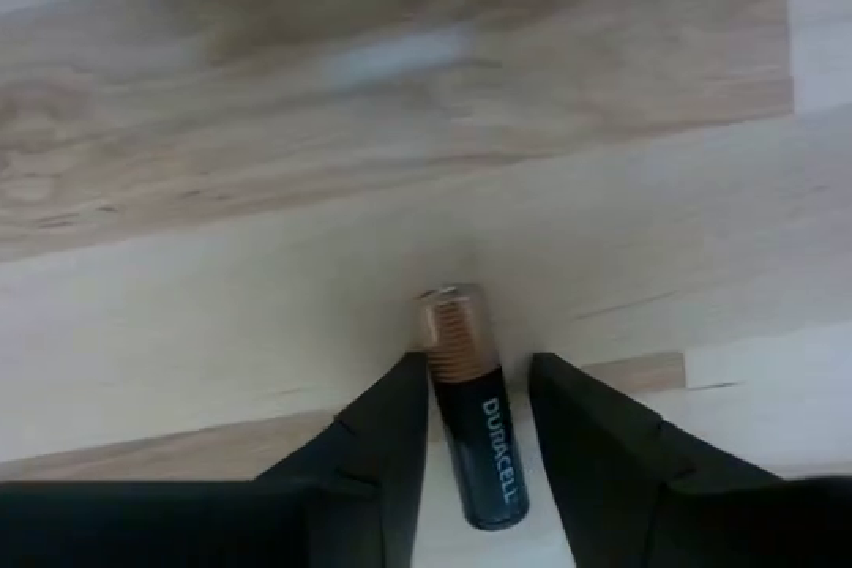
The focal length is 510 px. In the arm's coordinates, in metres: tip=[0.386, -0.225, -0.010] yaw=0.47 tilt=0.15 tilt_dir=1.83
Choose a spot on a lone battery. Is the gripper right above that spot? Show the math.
Lone battery: pixel (474, 414)
Going straight down, the gripper lands at: (477, 377)
Error right in the picture ≈ -0.002 m
Error up in the picture ≈ 0.000 m
Picture right, in the arm's axes = (cos(yaw), sin(yaw)) = (cos(0.47), sin(0.47)) = (0.892, 0.453)
Picture up, in the arm's axes = (-sin(yaw), cos(yaw)) = (-0.453, 0.892)
Move = error right * picture right + error up * picture up = -0.002 * (0.892, 0.453) + 0.000 * (-0.453, 0.892) = (-0.002, -0.001) m
Target = tip + move = (0.386, -0.225) + (-0.002, -0.001) = (0.384, -0.226) m
Distance to move = sqrt((-0.002)^2 + (-0.001)^2) = 0.002 m
Lined up (within 0.02 m)? 0.002 < 0.02, so yes
